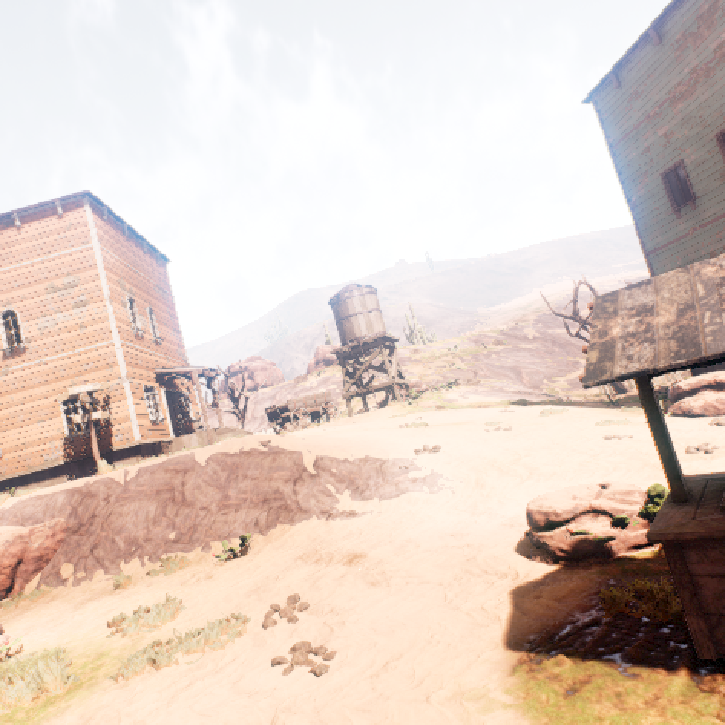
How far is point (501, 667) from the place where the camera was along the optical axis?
11.5 ft

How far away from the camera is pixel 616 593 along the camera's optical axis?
13.0 feet

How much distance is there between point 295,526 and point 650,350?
27.8ft

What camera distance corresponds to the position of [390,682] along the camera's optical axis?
3587 mm

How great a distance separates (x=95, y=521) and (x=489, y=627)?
429 inches

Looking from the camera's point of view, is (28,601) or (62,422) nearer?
(28,601)

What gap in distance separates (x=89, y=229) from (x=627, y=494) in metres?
20.5

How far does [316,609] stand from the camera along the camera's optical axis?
5485mm

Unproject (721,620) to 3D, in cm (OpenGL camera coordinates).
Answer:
(210, -152, -297)

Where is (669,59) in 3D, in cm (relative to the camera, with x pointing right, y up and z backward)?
(902, 896, -1541)

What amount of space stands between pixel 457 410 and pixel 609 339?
60.5 ft

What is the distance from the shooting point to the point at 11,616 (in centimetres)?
902

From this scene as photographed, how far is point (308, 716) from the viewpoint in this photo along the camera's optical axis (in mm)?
3395

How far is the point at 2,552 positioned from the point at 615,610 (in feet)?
40.4

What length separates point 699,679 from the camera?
115 inches

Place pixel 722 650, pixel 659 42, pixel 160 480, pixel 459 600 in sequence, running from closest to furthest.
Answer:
pixel 722 650, pixel 459 600, pixel 160 480, pixel 659 42

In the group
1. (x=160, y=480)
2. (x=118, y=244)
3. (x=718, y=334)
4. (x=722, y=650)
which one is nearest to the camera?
(x=718, y=334)

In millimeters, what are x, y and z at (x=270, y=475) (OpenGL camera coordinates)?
(-2236, -2742, -11578)

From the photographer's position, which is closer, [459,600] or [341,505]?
[459,600]

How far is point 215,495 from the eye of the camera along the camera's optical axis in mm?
11414

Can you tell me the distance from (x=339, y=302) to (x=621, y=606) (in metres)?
22.3

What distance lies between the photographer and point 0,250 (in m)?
18.9

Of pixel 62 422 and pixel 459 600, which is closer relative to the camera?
pixel 459 600
